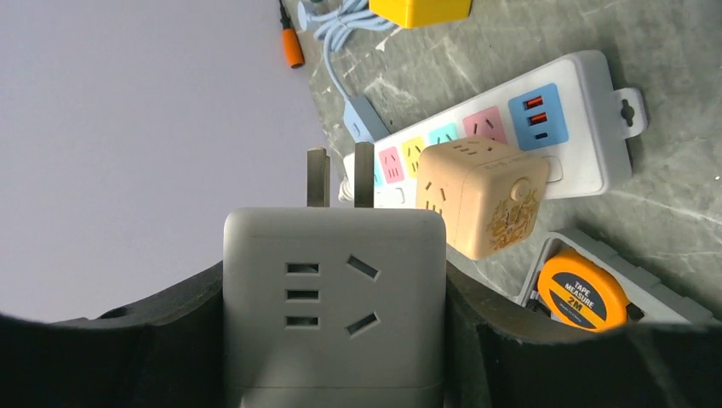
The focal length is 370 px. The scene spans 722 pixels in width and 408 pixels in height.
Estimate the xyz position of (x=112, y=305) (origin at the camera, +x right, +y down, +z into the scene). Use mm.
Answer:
(-382, 154, 563)

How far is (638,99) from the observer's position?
0.630 ft

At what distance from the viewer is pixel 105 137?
551mm

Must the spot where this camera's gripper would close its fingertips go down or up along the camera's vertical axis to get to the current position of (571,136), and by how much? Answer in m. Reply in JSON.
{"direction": "up", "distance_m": 0.056}

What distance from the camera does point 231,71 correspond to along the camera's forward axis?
2.036ft

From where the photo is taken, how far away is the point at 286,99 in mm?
660

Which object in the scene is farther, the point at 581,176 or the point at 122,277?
the point at 122,277

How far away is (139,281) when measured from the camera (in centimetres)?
57.6

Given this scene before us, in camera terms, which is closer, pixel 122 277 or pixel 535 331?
pixel 535 331

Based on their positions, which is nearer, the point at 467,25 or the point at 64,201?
the point at 467,25

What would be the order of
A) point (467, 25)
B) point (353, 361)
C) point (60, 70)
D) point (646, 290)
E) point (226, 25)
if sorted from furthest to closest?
point (226, 25)
point (60, 70)
point (467, 25)
point (646, 290)
point (353, 361)

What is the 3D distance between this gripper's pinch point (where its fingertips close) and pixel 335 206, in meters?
0.564

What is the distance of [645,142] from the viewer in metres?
0.200

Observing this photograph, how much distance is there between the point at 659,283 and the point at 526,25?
0.179m

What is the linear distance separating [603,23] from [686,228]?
0.120m

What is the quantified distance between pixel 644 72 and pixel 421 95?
0.676 ft

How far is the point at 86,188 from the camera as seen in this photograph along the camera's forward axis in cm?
54.4

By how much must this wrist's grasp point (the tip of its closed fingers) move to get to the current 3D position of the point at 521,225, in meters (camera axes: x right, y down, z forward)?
(0.105, -0.005, 0.076)

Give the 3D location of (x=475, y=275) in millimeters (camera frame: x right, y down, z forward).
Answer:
(123, 74, 390)

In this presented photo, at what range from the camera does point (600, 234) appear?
0.243 meters

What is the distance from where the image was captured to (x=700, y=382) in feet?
0.101

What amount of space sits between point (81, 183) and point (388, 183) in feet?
1.549

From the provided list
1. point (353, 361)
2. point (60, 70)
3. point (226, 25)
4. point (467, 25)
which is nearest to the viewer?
point (353, 361)

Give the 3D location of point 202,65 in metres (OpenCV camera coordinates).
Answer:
(-0.260, -0.232, 0.602)

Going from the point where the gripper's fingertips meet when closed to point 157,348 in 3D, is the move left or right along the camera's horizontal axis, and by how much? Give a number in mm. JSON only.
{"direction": "left", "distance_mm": 30}

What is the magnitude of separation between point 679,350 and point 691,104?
205 mm
